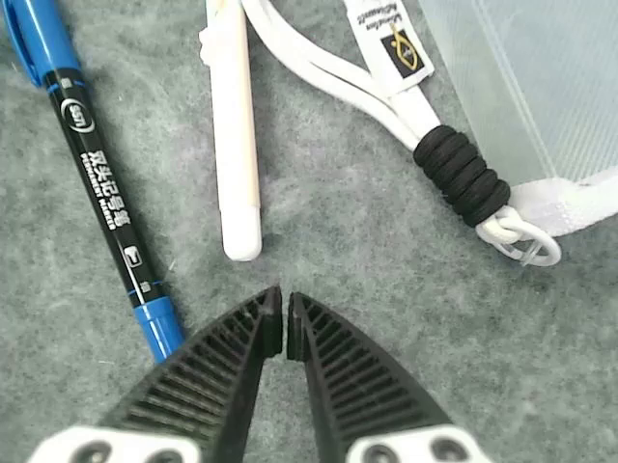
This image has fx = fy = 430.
So how far away from us is the spot at (211, 127) in this picture (metres)?
Answer: 0.155m
What distance separates the spot at (116, 130) from the spot at (28, 182) (metres)?
Answer: 0.035m
distance camera the spot at (283, 393)
Report lengths in metres.
Answer: 0.146m
Range to the spot at (116, 130) (metres)?
Answer: 0.154m
I want to know how far the spot at (237, 80) is from the camera. Report lengths in metres.
Answer: 0.150m
Distance of the spot at (457, 407) from camera < 0.1m?
Answer: nope
